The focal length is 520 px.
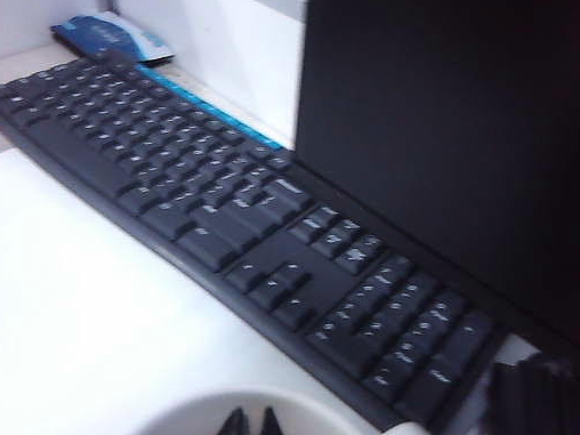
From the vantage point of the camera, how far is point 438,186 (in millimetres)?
219

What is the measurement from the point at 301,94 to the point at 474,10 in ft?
0.33

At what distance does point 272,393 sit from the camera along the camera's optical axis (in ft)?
0.51

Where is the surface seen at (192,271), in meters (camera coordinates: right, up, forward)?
(-0.060, -0.033, 0.320)

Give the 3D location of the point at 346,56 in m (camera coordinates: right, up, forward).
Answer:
(0.024, 0.069, 0.223)

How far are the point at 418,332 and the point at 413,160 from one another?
0.11 meters

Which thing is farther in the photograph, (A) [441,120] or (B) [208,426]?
(A) [441,120]

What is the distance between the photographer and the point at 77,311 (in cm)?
31.3

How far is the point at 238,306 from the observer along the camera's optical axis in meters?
0.30

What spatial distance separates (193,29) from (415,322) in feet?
1.46

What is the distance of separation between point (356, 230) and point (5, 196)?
0.827ft

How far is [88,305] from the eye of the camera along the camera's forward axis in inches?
12.48

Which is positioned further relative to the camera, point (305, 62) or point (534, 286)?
point (305, 62)

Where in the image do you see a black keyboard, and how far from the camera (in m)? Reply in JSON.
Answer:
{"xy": [228, 211], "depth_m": 0.351}

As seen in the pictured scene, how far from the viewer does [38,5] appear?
0.63 metres

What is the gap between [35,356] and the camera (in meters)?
0.29

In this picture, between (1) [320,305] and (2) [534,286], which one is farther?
(1) [320,305]

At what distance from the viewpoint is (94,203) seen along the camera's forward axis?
36.4 centimetres
